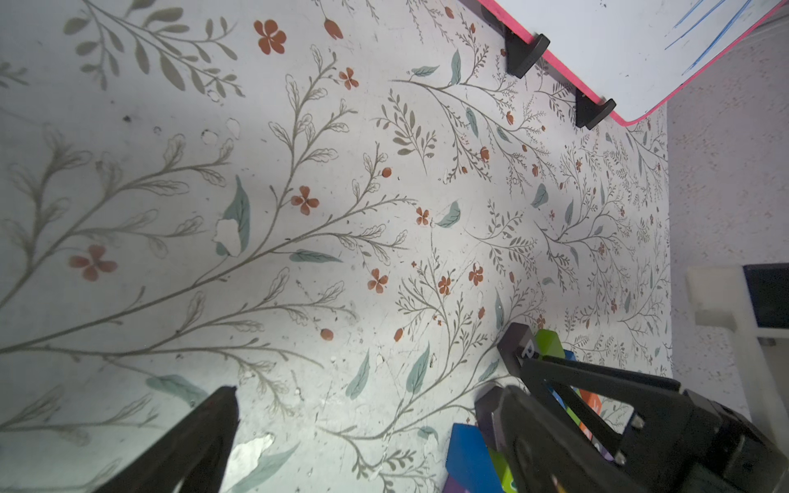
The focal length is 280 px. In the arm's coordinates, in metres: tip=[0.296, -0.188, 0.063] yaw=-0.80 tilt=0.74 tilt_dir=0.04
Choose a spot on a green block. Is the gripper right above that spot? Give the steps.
Green block: at (546, 337)
Spot straight below the gripper: (319, 349)
Gap right in the image ≈ 0.217 m
Gap up in the image ≈ -0.023 m, ignoring height (the point only appears above the landing spot because of the viewpoint)
Image right, in the arm's axes = (cos(yaw), sin(yaw)) = (cos(-0.80), sin(-0.80)) = (0.697, -0.717)
Image up, in the arm's axes = (-sin(yaw), cos(yaw)) = (0.717, 0.697)
Move = gap right * image right + gap up * image up = 0.217 * (0.697, -0.717) + (-0.023) * (0.717, 0.697) = (0.135, -0.172) m
Target = tip + move = (0.296, -0.188) + (0.135, -0.172) = (0.431, -0.360) m
Distance to move = sqrt(0.135^2 + (-0.172)^2) = 0.219 m
Lined up (within 0.02 m)? 0.219 >= 0.02, so no
